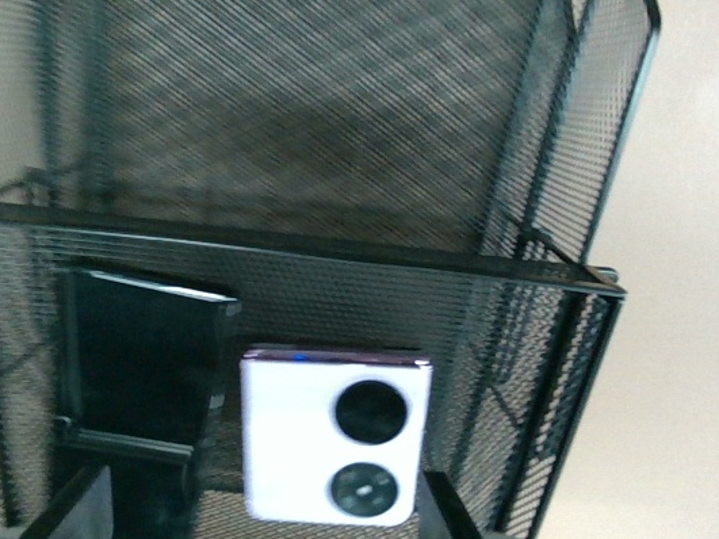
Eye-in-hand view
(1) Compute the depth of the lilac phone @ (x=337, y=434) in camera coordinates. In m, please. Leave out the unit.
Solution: 0.221
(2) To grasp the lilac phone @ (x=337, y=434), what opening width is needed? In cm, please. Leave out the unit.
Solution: 7.6
